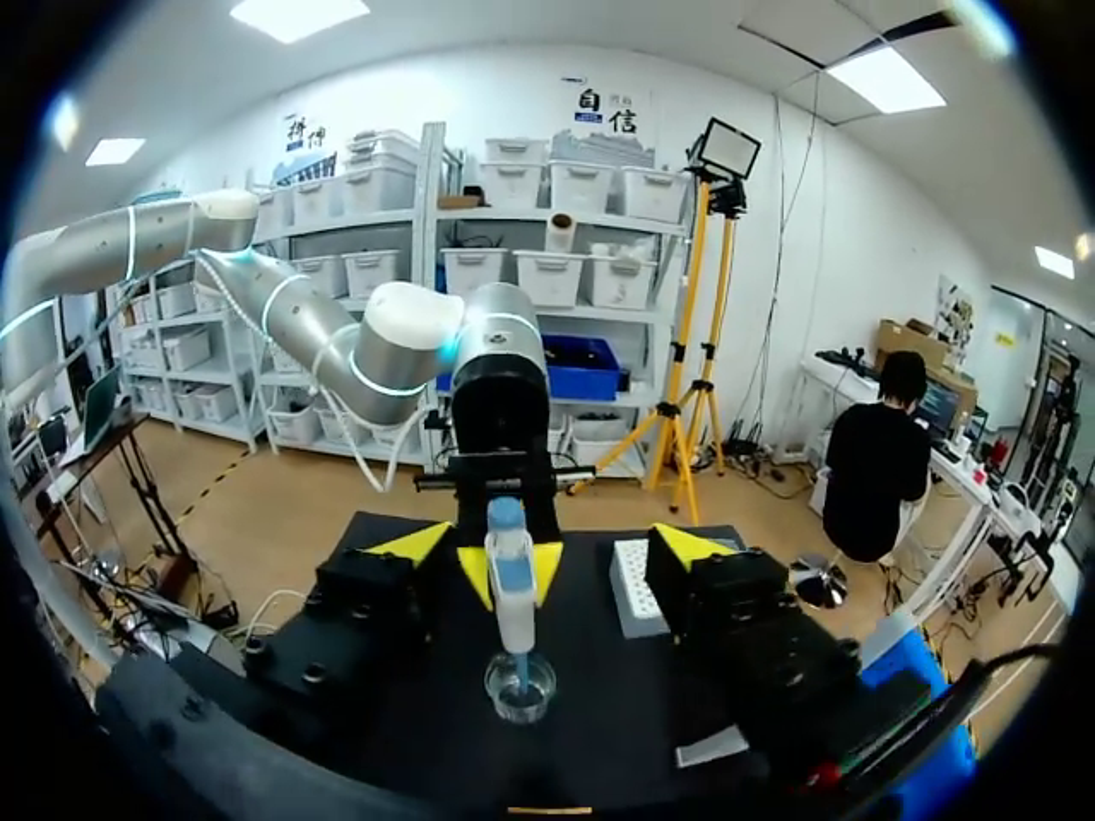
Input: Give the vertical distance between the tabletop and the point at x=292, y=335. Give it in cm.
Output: 34
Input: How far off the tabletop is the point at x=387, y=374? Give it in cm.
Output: 30
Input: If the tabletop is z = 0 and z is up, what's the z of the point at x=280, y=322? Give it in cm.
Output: 35
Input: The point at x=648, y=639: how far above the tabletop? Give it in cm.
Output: 0
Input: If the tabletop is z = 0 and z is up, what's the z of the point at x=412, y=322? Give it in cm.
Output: 35
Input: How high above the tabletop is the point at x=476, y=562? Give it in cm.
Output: 25
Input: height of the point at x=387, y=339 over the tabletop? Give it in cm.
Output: 34
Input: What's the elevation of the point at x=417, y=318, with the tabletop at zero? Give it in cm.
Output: 36
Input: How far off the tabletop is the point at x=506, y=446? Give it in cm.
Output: 29
